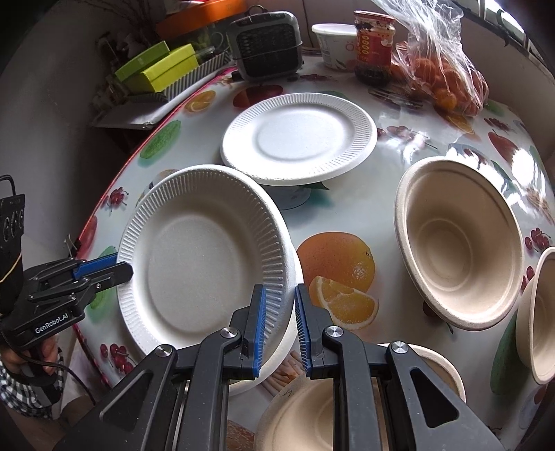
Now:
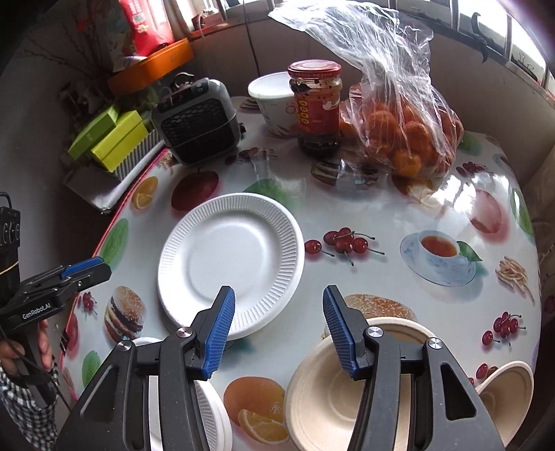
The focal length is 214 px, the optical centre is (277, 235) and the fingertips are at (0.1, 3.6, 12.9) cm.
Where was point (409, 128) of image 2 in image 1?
[446, 72]
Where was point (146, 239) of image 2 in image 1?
[202, 130]
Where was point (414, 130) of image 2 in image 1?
[451, 74]
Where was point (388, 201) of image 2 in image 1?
[433, 120]
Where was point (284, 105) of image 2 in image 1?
[345, 43]
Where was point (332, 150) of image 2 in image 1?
[384, 82]
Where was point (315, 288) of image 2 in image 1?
[387, 158]
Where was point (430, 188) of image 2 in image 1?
[464, 122]
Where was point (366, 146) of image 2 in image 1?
[413, 80]
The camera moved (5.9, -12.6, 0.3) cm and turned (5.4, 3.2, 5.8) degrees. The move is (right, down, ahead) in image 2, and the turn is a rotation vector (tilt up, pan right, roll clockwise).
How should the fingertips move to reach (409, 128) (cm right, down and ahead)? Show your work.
Same point in image 1: (446, 72)
Lens distortion: too large to triangulate
Estimated depth ≈ 21.1 cm
Right of the camera ≈ 16.9 cm
Down from the camera ≈ -13.8 cm
Offset = (right, down, depth) - fingertips = (16.9, -13.8, 21.1) - (0.1, 3.6, 12.9) = (16.8, -17.4, 8.2) cm
Between the fingers? no
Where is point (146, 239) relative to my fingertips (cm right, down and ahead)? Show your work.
Same point in image 1: (202, 130)
Lens distortion: too large to triangulate
Estimated depth ≈ 28.3 cm
Right of the camera ≈ -20.1 cm
Down from the camera ≈ 0.6 cm
Offset = (right, down, depth) - fingertips = (-20.1, 0.6, 28.3) - (0.1, 3.6, 12.9) = (-20.2, -3.0, 15.4) cm
Between the fingers? no
